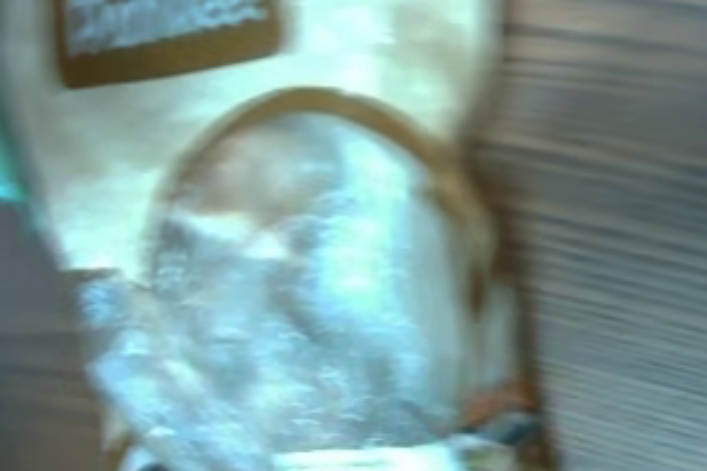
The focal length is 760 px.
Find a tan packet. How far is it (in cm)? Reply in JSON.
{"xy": [244, 29], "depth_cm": 16.5}
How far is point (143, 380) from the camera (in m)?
0.209
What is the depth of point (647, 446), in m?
0.207
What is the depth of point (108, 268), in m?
0.195
